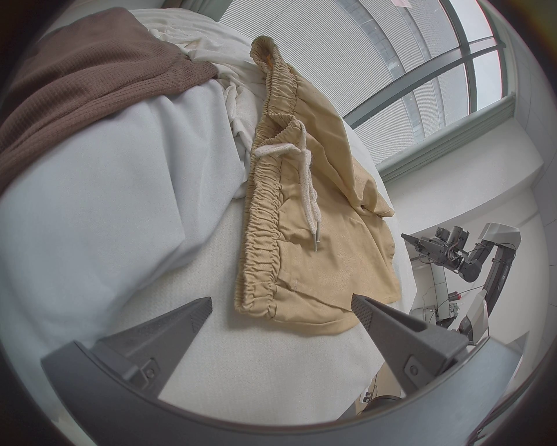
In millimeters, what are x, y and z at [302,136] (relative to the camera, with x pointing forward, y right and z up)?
(128, 23, 81)

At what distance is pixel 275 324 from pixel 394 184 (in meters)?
2.299

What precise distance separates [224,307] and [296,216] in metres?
0.098

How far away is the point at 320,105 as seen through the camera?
5.31 inches

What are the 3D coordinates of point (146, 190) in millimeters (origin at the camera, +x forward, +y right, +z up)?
(52, -58, 14)

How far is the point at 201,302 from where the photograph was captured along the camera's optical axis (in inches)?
2.89

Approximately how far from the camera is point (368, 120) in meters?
1.103

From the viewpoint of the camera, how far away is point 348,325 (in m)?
0.161

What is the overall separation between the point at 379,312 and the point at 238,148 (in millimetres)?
154

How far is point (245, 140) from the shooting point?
0.120 metres

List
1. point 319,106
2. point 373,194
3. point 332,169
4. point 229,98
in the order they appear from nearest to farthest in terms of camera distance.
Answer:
point 229,98 → point 319,106 → point 332,169 → point 373,194

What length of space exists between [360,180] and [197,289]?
26.4 centimetres

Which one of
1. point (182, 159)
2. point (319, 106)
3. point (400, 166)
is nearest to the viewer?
point (182, 159)

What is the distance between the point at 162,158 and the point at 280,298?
119 millimetres

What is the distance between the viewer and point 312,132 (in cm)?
15.4

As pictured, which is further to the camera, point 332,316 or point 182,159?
point 332,316

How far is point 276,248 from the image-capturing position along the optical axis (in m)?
0.114

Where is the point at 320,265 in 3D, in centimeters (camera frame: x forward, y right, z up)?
(15.9, 4.7, -4.7)

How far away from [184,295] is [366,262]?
0.978 feet

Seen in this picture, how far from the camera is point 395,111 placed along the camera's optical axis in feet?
3.130

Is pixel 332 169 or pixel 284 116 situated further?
pixel 332 169

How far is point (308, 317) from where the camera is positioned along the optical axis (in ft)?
0.386

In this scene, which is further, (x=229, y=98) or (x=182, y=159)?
(x=229, y=98)
